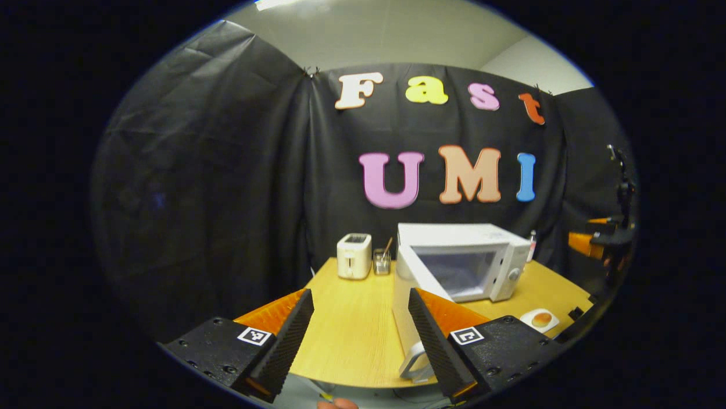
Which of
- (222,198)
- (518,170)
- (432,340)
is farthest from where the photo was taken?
(518,170)

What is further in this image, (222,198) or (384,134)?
(384,134)

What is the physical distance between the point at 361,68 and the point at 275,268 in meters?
1.312

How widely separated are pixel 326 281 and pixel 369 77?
1.198 metres

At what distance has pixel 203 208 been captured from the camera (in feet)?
1.283

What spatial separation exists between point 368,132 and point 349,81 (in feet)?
1.405

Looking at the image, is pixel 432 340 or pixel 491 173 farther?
pixel 491 173

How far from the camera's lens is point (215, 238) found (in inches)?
16.76

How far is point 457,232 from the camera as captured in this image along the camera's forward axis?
54.0cm

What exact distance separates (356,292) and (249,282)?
15.42 inches

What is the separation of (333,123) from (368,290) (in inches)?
35.34

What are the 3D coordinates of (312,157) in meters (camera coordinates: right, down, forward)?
(-0.255, -0.268, 0.889)

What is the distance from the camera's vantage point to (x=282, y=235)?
0.764 meters

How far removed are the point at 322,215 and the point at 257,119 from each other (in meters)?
0.604

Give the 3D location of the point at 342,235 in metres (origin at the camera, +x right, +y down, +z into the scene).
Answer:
(-0.107, 0.182, 0.930)

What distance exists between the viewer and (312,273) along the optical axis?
3.012 feet

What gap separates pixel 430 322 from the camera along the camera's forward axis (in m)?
0.085

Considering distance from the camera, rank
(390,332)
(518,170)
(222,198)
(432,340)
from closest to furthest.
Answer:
1. (432,340)
2. (390,332)
3. (222,198)
4. (518,170)

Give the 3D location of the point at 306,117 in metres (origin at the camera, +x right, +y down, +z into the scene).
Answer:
(-0.309, -0.543, 0.880)

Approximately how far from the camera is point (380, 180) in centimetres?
86.5

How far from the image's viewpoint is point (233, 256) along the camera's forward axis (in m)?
0.481

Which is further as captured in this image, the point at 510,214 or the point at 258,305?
the point at 510,214

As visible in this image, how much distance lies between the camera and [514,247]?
14.73 inches
